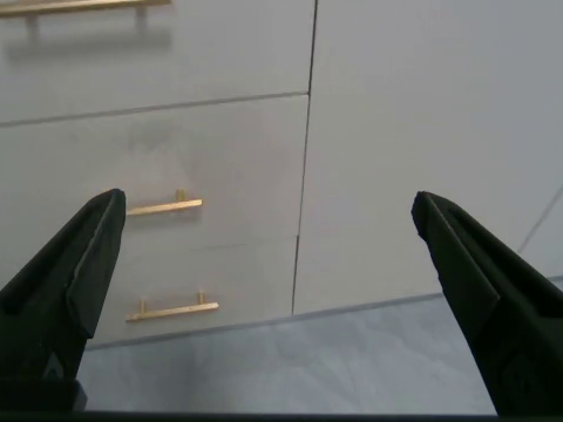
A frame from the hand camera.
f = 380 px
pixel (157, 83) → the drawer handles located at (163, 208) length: 150 mm.
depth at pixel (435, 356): 771 mm.
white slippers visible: N.
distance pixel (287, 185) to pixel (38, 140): 284 mm.
